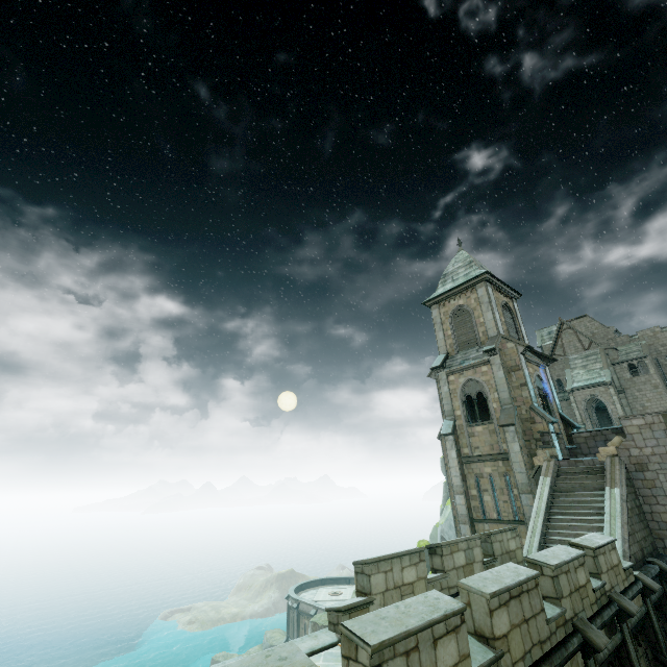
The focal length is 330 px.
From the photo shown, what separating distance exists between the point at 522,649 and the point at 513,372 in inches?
707

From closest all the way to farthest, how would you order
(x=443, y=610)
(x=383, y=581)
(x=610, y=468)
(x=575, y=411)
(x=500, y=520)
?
(x=443, y=610) < (x=383, y=581) < (x=610, y=468) < (x=500, y=520) < (x=575, y=411)

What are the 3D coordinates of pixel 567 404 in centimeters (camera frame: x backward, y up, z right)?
(-4531, -970, 3179)

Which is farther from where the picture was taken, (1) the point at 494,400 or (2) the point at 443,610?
(1) the point at 494,400

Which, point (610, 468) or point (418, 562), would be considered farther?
point (610, 468)

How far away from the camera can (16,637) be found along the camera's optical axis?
78375 mm

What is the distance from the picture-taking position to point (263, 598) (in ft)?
244

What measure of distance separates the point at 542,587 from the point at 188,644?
7826 cm

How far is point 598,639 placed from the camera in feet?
23.7

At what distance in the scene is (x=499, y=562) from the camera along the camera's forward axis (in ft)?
39.7

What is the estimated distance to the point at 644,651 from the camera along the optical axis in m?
9.87

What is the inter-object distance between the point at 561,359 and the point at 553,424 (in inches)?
1259

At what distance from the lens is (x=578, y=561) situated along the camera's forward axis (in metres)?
8.72

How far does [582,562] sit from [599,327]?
182ft

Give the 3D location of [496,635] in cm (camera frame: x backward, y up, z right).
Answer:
(-582, -527, 285)

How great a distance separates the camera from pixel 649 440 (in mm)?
15133

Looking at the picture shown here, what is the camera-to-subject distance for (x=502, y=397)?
69.5 ft

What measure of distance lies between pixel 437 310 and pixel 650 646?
68.6 feet

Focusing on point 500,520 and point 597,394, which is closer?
point 500,520

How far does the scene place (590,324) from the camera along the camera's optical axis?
5269cm

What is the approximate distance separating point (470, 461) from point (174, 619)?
8155 cm

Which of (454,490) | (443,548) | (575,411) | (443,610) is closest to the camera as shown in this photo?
(443,610)

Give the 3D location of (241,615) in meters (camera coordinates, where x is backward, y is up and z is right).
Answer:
(-68.50, -57.90, -18.94)
